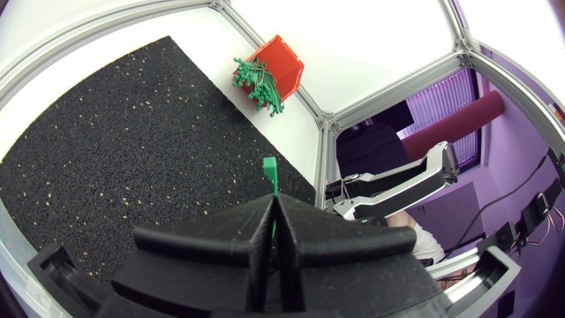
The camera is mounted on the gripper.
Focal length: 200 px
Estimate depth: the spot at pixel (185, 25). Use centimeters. 45.3
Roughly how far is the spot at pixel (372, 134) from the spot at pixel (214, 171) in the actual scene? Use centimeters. 93.7
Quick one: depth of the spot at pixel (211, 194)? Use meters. 0.321
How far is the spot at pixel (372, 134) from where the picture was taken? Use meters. 1.010
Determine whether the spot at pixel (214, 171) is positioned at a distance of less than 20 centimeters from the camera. no
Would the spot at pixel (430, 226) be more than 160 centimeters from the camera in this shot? yes
